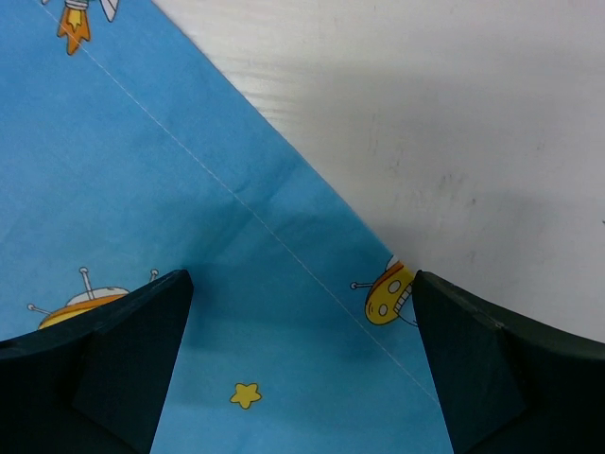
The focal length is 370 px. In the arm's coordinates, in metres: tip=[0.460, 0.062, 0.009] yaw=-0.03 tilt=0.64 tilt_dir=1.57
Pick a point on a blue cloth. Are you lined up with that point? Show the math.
Blue cloth: at (139, 165)
Spot straight below the gripper: (299, 277)
Error right in the image ≈ -0.060 m
Error up in the image ≈ 0.045 m
Image right, in the arm's axes = (cos(yaw), sin(yaw)) = (cos(-0.03), sin(-0.03)) = (1.000, -0.030)
Image up, in the arm's axes = (-sin(yaw), cos(yaw)) = (0.030, 1.000)
Move = error right × image right + error up × image up = -0.060 × (1.000, -0.030) + 0.045 × (0.030, 1.000) = (-0.059, 0.047) m
Goal = tip + move = (0.460, 0.062) + (-0.059, 0.047) = (0.401, 0.109) m
Length of the move = √((-0.059)² + 0.047²) = 0.075 m
Lined up (within 0.02 m)? 0.075 ≥ 0.02, so no
